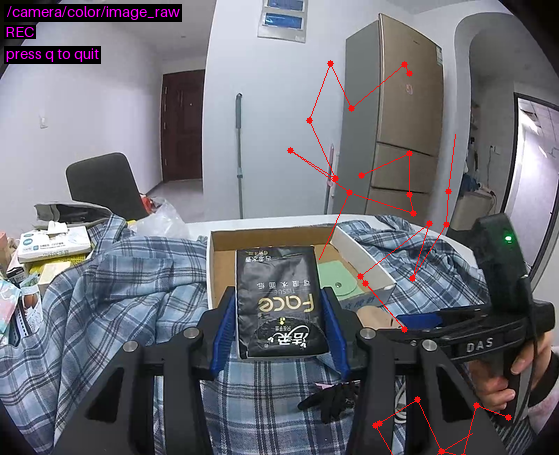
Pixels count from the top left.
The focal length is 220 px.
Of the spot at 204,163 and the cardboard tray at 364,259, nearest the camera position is the cardboard tray at 364,259.
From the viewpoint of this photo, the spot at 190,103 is 309.9cm away.
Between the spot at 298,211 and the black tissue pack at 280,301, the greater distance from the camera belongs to the spot at 298,211.
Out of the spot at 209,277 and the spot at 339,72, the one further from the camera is the spot at 339,72.
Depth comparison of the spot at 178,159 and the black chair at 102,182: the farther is the spot at 178,159.
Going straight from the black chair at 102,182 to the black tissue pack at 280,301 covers 95.0cm.
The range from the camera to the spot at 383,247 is 42.2cm.
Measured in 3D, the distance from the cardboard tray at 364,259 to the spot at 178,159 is 407.6cm.
